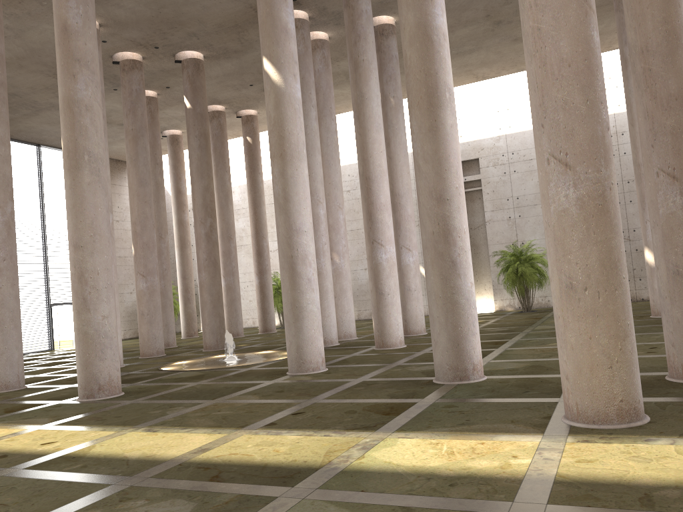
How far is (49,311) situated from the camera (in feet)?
97.6

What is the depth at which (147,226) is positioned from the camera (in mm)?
20216

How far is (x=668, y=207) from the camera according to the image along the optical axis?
8.05m

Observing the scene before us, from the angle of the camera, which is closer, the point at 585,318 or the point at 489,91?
the point at 585,318

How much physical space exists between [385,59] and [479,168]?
35.0 feet

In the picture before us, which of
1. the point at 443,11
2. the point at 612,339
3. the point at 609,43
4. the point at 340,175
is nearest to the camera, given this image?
the point at 612,339

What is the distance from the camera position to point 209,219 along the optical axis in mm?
20562

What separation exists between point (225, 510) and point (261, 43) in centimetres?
1057

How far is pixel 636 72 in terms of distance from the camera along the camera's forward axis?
838 centimetres

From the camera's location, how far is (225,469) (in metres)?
5.86

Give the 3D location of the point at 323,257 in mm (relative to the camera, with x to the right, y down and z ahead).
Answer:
(-544, 51, 18195)

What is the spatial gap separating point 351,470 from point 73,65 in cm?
1007

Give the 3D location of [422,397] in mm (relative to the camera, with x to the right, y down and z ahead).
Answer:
(1176, 2057, 8585)

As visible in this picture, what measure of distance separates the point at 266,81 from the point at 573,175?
8221 millimetres

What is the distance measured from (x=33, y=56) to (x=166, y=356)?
1111 cm

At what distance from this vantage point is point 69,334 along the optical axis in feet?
131

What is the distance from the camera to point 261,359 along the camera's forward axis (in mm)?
15956

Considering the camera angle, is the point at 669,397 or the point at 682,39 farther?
the point at 682,39

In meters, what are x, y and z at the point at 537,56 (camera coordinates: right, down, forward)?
(2.15, -2.19, 6.49)

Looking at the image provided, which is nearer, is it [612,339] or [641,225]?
[612,339]

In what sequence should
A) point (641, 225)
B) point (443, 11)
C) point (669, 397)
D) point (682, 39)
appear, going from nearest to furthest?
1. point (669, 397)
2. point (682, 39)
3. point (443, 11)
4. point (641, 225)

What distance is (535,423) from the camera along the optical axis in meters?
6.52

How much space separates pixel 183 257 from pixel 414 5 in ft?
72.6
